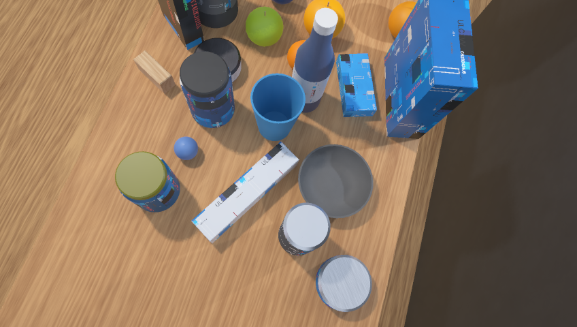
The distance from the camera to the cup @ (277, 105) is 26.9 inches.
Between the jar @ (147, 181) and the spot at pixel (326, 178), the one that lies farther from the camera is the spot at pixel (326, 178).
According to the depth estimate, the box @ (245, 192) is 24.5 inches from the camera.
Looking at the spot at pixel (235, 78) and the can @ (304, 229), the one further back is the spot at pixel (235, 78).
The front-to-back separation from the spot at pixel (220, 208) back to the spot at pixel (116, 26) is 36.0 inches.
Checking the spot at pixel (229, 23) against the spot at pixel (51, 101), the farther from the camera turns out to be the spot at pixel (51, 101).
